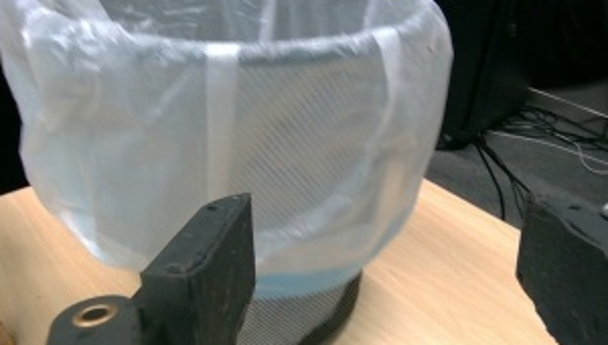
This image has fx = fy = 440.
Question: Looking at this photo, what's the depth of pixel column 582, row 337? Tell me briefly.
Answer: Somewhere near 72 millimetres.

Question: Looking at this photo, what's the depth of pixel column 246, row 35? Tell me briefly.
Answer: Somewhere near 388 millimetres.

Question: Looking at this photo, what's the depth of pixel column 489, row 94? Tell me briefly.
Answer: Somewhere near 1796 millimetres.

